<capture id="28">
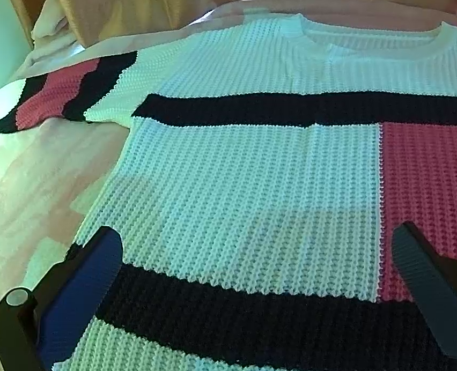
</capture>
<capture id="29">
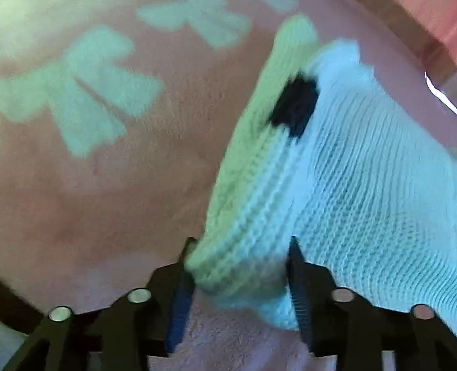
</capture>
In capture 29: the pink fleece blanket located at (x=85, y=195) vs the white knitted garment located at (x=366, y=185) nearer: pink fleece blanket
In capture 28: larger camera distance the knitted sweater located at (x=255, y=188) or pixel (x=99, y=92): pixel (x=99, y=92)
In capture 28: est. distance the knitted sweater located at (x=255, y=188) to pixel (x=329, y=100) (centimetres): 11.6
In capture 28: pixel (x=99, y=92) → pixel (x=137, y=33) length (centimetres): 15.4
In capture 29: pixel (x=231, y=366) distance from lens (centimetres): 12.2
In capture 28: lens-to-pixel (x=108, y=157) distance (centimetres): 30.1
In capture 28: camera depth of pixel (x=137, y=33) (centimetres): 45.8
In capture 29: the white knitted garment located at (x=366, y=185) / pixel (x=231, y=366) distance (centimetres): 14.9
